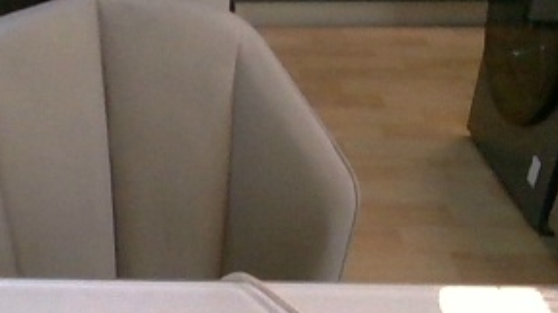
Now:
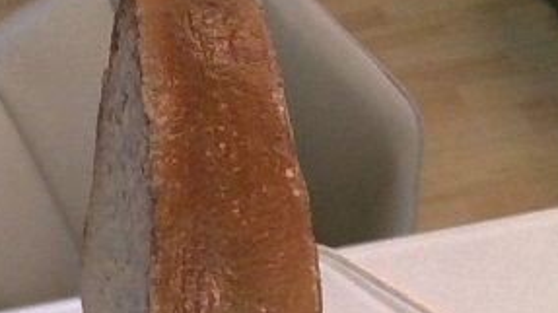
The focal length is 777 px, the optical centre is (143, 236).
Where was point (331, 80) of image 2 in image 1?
[284, 142]
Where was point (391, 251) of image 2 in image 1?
[310, 296]
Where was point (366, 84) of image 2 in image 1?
[315, 152]
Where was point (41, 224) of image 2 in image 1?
out of view
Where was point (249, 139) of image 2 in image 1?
moved
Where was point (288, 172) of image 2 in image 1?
moved
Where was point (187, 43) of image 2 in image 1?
moved
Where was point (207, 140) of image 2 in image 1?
moved
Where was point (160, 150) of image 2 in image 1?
moved
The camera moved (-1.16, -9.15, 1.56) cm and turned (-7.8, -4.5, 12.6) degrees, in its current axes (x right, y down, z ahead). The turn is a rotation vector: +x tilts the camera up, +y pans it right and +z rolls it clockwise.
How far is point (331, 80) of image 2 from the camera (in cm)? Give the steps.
Same point in image 1: (284, 142)
Lens distortion: small
Without the rotation = (284, 142) rotated by (7.8, 4.5, -12.6) degrees = (316, -7)
Disparity in y = -7 - 80 = -87 px
Pixels from centre = -7 - 236 = -243 px
Depth = (focal length * move down - pixels from centre * move ahead) / disparity = (777 * (-9.15) - (-243) * 1.56) / (-87) = (-7109.55 - (-379.08)) / (-87) = -6730.47 / (-87) = 77.4 cm
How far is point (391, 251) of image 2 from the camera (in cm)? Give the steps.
Same point in image 1: (310, 296)
Lens distortion: small
Without the rotation = (310, 296) rotated by (7.8, 4.5, -12.6) degrees = (373, 145)
Disparity in y = 145 - 251 = -106 px
Pixels from centre = 145 - 236 = -91 px
Depth = (focal length * move down - pixels from centre * move ahead) / disparity = (777 * (-9.15) - (-91) * 1.56) / (-106) = (-7109.55 - (-141.96)) / (-106) = -6967.59 / (-106) = 65.7 cm
